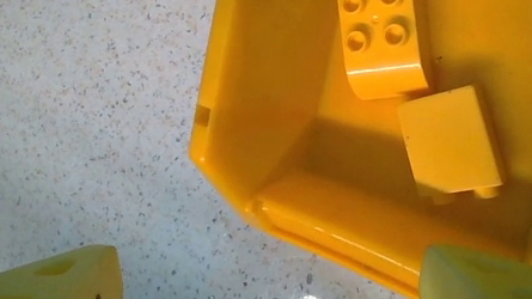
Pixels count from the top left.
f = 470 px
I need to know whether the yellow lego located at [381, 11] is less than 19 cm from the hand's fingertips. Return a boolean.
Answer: True
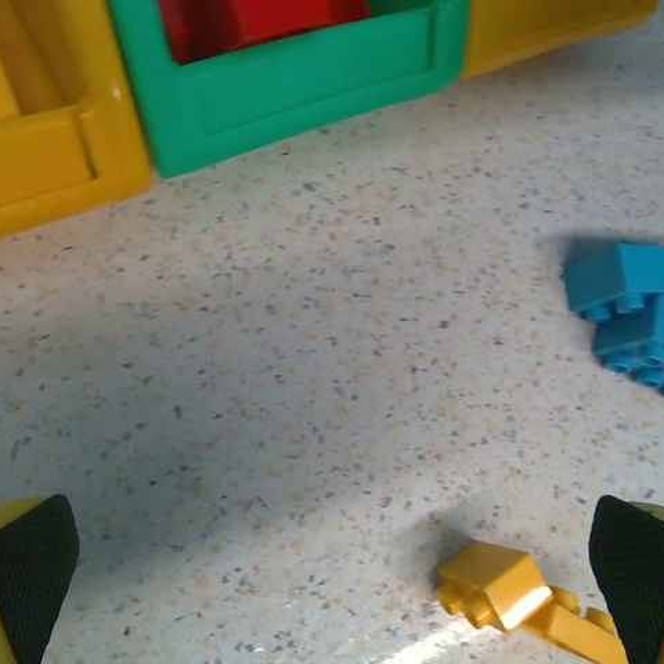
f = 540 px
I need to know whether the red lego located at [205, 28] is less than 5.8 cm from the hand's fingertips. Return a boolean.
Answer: False
